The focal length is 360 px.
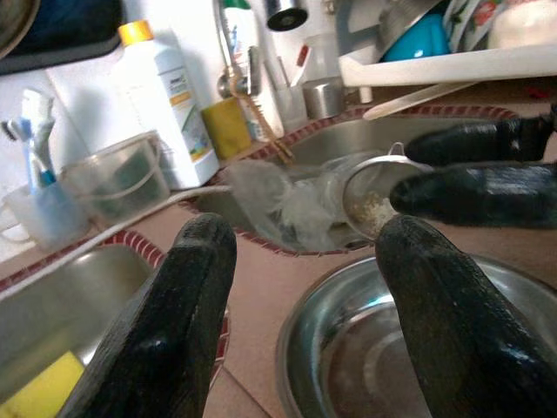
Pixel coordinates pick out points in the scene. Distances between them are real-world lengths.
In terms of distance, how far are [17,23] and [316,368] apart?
18.08 inches

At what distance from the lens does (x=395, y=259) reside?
9.4cm

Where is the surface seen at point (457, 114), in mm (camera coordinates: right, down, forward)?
(276, -146, 550)

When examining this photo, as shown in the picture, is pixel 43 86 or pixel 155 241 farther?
pixel 43 86

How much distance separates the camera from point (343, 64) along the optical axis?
672 mm

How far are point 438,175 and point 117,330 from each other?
137 mm

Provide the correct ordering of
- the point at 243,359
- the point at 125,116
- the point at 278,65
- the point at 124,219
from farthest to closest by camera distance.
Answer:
the point at 278,65 > the point at 125,116 > the point at 124,219 > the point at 243,359

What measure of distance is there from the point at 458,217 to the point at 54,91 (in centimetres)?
51.2

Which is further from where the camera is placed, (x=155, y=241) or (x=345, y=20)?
(x=345, y=20)

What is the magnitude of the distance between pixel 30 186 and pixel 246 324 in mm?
340

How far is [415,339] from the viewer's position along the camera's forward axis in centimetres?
8.0

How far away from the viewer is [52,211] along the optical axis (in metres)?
0.431

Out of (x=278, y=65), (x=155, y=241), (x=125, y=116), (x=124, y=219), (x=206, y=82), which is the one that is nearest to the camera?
(x=155, y=241)

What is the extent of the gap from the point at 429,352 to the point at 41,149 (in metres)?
0.459

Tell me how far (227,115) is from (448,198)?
498 millimetres

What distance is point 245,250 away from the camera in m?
0.329

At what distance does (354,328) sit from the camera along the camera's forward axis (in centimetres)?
20.6

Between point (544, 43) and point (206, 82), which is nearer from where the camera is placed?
point (544, 43)

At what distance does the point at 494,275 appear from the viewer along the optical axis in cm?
19.7

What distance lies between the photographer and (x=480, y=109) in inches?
20.83

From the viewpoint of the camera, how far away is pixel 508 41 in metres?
0.481

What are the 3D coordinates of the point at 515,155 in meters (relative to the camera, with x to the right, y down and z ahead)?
(0.138, -0.031, 0.206)

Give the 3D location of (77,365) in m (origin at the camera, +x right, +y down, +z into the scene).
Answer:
(-0.254, 0.196, 0.433)
